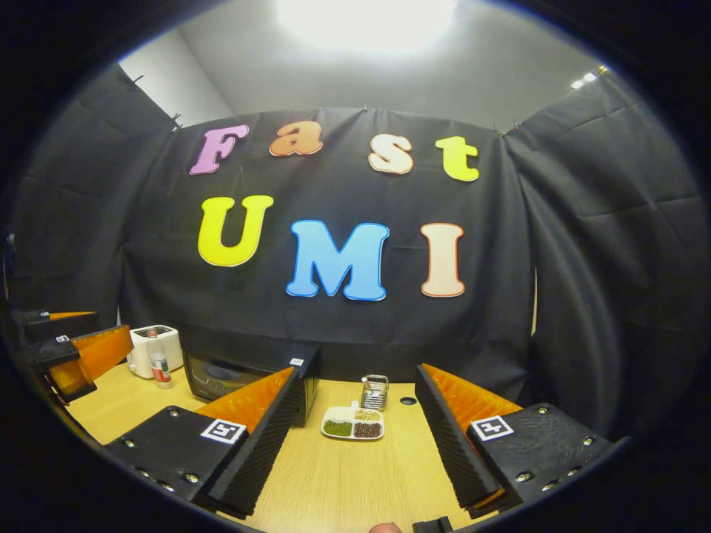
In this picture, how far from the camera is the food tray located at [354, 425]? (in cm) Somewhere near 45.7 cm.
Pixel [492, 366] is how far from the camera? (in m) Estimated at 0.677 m.
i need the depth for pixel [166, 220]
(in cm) 80.1 cm or so.
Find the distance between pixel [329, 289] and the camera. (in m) Roughly 0.748 m.
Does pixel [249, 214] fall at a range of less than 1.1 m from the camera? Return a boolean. True
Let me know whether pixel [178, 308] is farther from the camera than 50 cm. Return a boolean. True
